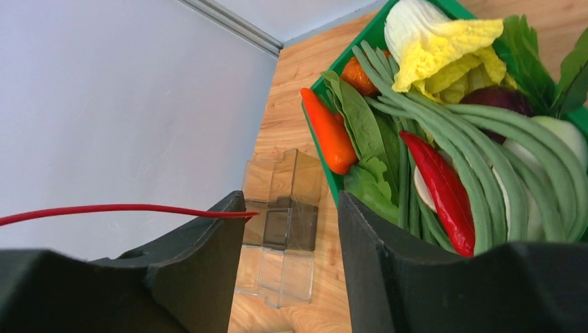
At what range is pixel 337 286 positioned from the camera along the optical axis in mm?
430

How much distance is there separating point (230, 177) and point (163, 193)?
0.163 meters

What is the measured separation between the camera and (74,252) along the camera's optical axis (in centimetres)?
57.4

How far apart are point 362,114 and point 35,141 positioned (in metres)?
0.570

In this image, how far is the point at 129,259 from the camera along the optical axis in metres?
0.068

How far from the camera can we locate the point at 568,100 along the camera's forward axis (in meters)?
0.221

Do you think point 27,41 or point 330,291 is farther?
point 27,41

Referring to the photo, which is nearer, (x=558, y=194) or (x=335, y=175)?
(x=558, y=194)

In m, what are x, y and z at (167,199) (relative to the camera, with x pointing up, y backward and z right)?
(-0.078, -0.670, -0.279)

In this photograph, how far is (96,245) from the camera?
0.595m

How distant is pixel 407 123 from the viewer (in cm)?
35.4

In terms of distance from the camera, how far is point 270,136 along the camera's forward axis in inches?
26.82

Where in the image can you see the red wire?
(105, 208)

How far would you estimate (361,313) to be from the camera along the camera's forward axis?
0.100 metres

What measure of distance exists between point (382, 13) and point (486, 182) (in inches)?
11.45

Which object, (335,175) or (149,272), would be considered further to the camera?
(335,175)

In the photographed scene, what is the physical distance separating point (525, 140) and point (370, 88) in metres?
0.213

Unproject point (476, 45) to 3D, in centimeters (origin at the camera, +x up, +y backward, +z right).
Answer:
(10.0, -24.6, 15.4)
